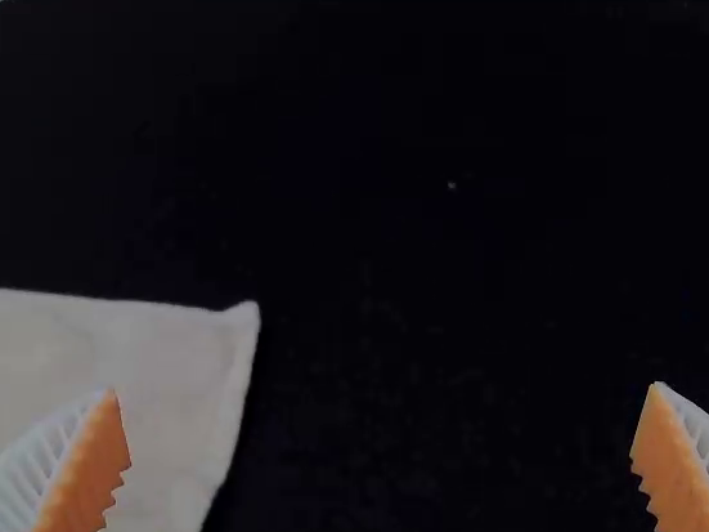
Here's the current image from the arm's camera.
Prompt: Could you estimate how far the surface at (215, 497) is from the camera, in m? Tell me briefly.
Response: Maybe 0.292 m.

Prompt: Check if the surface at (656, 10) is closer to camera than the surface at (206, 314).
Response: no

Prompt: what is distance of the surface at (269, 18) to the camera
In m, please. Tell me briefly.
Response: About 0.517 m.

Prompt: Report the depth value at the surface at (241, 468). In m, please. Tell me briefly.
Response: Somewhere near 0.299 m.

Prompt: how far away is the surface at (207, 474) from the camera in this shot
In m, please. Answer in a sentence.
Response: It's roughly 0.294 m from the lens.

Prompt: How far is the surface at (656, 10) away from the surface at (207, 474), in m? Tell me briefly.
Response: Straight line: 0.432 m.

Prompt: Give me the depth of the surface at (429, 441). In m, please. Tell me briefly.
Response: 0.292 m or so.

